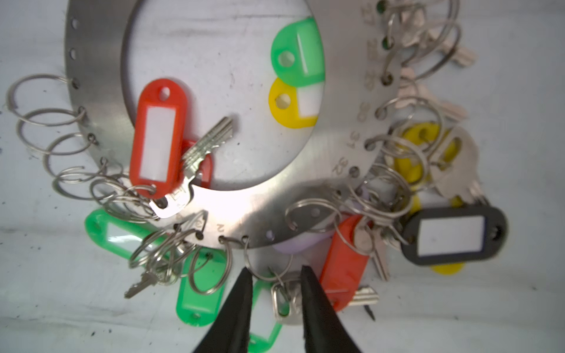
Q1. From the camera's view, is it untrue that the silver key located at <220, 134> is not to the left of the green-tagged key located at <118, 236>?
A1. no

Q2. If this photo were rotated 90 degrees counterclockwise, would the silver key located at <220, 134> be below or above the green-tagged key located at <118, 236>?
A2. above

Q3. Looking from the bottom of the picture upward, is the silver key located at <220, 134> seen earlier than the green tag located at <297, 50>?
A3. yes

